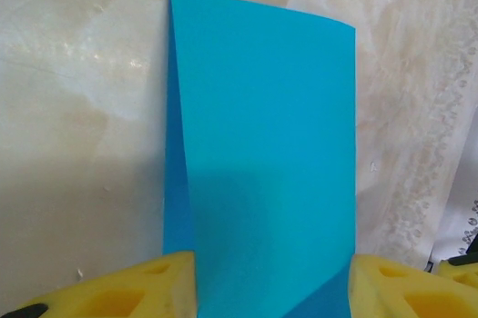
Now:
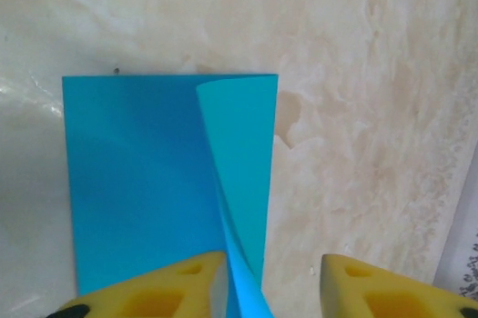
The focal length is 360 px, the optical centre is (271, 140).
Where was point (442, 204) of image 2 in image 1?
[470, 86]
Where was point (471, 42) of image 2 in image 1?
out of view
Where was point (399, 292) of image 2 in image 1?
on the gripper
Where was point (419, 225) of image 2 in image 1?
[447, 116]
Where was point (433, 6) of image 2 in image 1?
out of view
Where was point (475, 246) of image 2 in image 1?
out of view
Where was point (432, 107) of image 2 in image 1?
out of view
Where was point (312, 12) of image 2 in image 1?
out of view
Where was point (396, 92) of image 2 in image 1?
out of view
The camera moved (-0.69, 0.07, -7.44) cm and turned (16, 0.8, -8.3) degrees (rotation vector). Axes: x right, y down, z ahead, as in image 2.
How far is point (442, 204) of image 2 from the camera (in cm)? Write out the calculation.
Match in image 1: (470, 86)
Lens distortion: small
Without the rotation = (470, 86) rotated by (-16, -0.8, 8.3) degrees = (464, 216)
Parallax in x = 464 − 442 = 22 px
Pixels from centre = 464 − 271 = 193 px
Depth = (focal length × move right − pixels from centre × move ahead) / parallax = (360 × (-0.69) − 193 × (-7.44)) / 22 = (-248.4 − (-1435.92)) / 22 = 1187.52 / 22 = 54.0 cm
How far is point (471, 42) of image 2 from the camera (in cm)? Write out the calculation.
Match in image 1: out of view, so can't triangulate
Depth ≈ 46.1 cm
